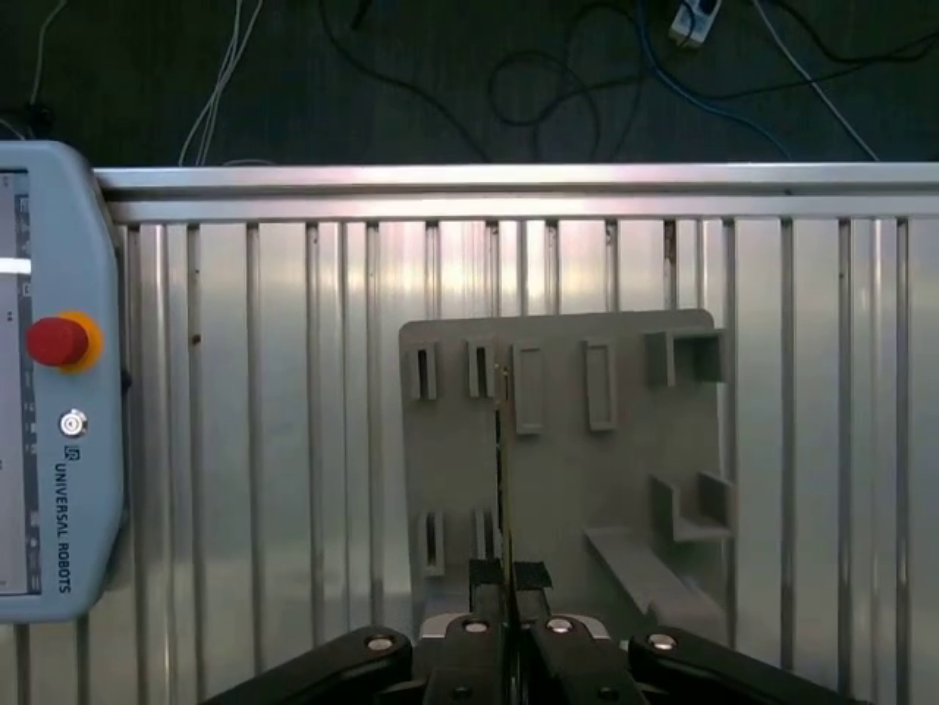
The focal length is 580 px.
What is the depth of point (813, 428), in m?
0.39
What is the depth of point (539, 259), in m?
0.39
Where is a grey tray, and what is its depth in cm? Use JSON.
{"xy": [616, 469], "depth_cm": 38.0}
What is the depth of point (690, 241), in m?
0.39
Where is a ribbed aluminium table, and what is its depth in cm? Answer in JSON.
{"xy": [264, 439], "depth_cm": 38.6}
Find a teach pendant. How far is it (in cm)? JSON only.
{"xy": [52, 384], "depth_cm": 34.9}
